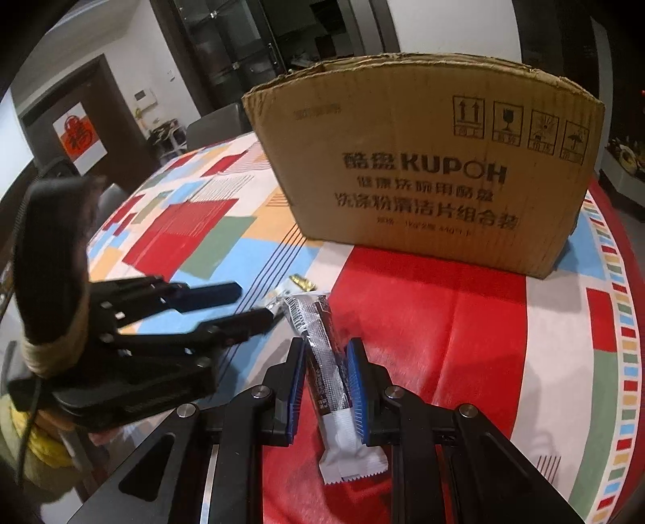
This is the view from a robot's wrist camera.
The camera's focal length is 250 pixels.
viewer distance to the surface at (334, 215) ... 20 cm
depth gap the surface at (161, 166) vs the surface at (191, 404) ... 172 cm
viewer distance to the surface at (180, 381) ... 8 cm
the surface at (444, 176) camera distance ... 13 cm
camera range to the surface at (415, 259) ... 20 cm
